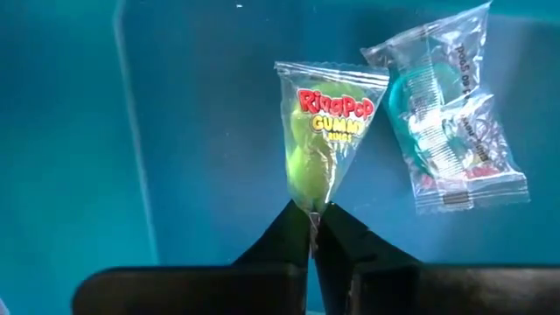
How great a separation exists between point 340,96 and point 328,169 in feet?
0.075

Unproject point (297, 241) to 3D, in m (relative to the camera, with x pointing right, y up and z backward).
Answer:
(0.003, -0.020, -0.069)

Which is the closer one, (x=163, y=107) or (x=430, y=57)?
(x=430, y=57)

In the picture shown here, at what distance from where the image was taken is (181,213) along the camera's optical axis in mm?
151

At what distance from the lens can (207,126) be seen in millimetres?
128

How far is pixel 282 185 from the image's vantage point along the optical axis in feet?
0.450

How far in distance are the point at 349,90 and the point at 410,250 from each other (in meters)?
0.101

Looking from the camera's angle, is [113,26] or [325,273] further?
[113,26]

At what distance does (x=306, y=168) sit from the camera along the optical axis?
0.297ft

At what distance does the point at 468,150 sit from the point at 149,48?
0.437 feet

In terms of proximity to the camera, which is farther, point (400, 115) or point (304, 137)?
point (400, 115)

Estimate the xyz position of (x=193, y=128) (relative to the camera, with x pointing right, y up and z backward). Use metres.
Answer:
(-0.042, 0.013, -0.129)

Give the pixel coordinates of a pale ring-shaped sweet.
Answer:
(448,122)

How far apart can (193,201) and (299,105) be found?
8.7 cm

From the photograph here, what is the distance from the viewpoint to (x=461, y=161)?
0.362ft

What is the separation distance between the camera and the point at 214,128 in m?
0.128

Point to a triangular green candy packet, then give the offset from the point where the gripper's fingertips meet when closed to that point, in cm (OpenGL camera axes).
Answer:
(325, 136), offset (0.2, 2.5, 2.1)

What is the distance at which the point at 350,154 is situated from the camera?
0.092 metres

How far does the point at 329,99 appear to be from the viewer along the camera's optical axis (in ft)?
0.286
